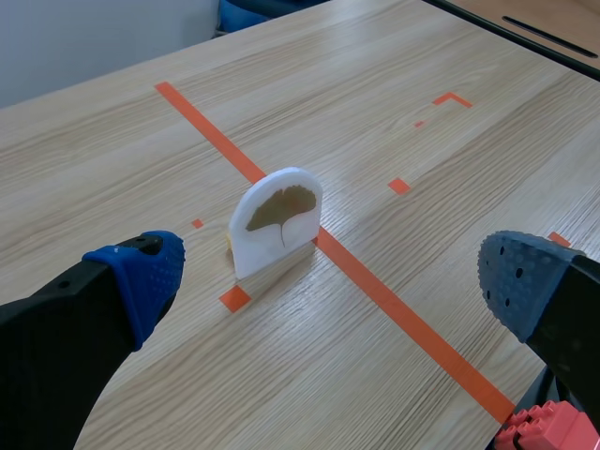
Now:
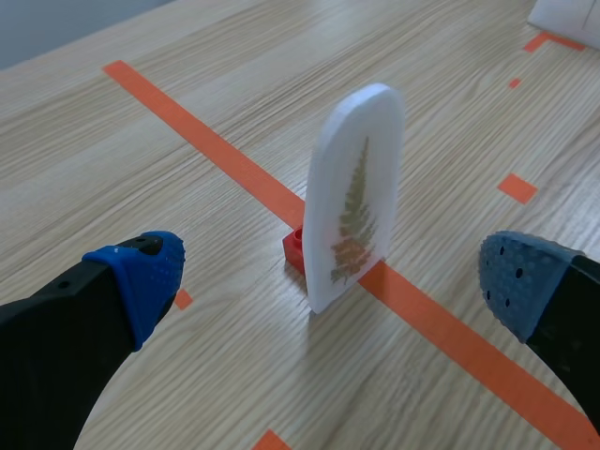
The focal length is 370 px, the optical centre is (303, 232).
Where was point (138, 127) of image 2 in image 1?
[176, 127]
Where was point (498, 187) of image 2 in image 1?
[387, 185]
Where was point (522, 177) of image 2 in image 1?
[404, 180]
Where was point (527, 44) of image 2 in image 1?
[436, 99]
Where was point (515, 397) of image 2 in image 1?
[363, 284]
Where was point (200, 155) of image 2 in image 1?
[214, 148]
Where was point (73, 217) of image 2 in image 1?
[137, 175]
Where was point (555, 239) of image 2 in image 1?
[411, 215]
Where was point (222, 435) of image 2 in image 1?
[213, 285]
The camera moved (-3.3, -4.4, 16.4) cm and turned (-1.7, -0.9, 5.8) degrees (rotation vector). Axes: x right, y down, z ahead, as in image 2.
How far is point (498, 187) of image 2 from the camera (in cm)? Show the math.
In image 1: (387, 185)
Lens distortion: small
Without the rotation = (387, 185) rotated by (1.7, 0.9, -5.8) degrees = (388, 165)
Parallax in x = 388 - 498 = -110 px
Pixels from centre = 388 - 303 = 85 px
Depth = (focal length * move right - pixels from centre * move ahead) / parallax = (370 * (-3.3) - 85 * 16.4) / (-110) = (-1221 - 1394) / (-110) = -2615 / (-110) = 23.8 cm
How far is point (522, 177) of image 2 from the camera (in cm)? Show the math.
In image 1: (404, 180)
Lens distortion: small
Without the rotation = (404, 180) rotated by (1.7, 0.9, -5.8) degrees = (404, 158)
Parallax in x = 404 - 522 = -118 px
Pixels from centre = 404 - 303 = 101 px
Depth = (focal length * move right - pixels from centre * move ahead) / parallax = (370 * (-3.3) - 101 * 16.4) / (-118) = (-1221 - 1656.4) / (-118) = -2877.4 / (-118) = 24.4 cm
